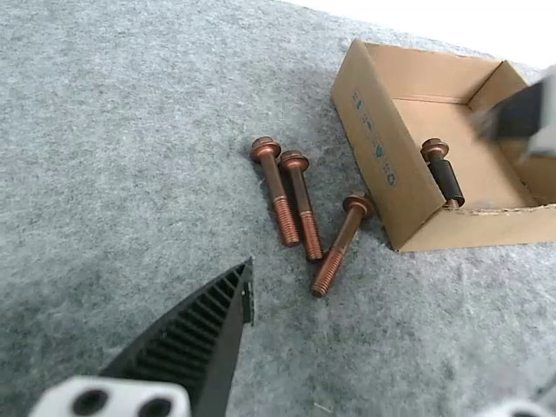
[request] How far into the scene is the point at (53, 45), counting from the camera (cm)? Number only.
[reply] 28.5
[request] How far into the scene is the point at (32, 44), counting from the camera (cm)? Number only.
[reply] 28.1
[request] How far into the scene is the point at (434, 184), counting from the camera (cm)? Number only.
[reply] 21.5
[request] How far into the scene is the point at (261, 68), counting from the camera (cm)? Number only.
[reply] 33.2
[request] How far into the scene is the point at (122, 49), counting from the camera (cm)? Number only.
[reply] 30.2
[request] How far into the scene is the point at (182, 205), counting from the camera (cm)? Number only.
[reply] 22.9
